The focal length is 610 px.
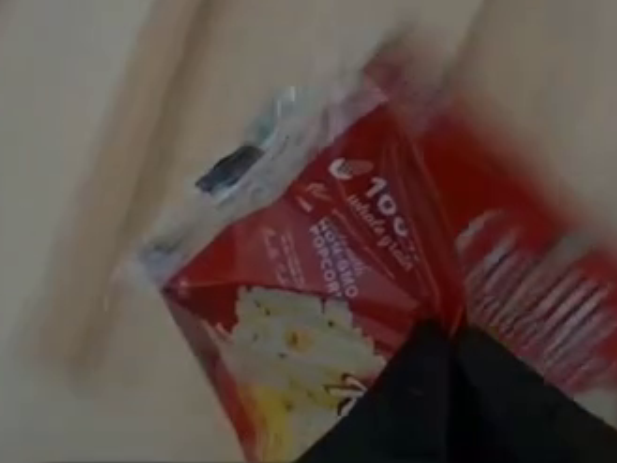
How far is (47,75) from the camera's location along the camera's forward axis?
0.204 m

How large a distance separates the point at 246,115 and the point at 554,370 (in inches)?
4.79

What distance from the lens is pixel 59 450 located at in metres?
0.217

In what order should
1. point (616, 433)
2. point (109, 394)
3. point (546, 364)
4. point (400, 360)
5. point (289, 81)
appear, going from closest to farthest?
point (616, 433)
point (400, 360)
point (546, 364)
point (289, 81)
point (109, 394)

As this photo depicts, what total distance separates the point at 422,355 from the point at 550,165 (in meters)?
0.115

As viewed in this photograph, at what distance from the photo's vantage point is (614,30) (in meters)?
0.172

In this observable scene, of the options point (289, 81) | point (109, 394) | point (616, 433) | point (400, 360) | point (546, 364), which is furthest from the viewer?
point (109, 394)

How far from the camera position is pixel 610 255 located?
0.551ft

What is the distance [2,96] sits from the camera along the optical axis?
0.680 feet

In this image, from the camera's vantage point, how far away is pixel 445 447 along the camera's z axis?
2.50 inches

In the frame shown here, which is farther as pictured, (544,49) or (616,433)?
(544,49)

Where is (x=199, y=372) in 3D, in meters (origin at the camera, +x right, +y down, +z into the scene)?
(-0.035, 0.046, 0.206)

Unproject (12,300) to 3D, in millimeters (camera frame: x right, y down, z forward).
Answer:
(-96, 23, 214)

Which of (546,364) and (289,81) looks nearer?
(546,364)

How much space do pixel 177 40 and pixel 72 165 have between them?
0.052 meters

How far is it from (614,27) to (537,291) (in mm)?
83

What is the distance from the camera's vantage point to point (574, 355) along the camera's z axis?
0.556ft

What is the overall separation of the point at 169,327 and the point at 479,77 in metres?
0.127

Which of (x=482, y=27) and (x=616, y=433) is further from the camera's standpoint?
(x=482, y=27)

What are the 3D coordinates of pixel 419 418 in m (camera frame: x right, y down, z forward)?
(0.013, 0.022, 0.068)

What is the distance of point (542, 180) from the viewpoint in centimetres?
18.0

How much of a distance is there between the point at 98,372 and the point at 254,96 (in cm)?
10.5

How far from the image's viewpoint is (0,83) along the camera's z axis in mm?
207
